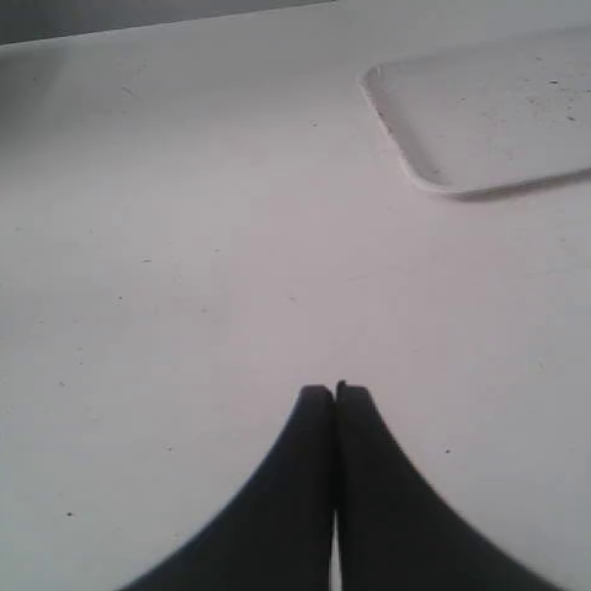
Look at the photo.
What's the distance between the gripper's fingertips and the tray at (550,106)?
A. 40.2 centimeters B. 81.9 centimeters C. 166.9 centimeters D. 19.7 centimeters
A
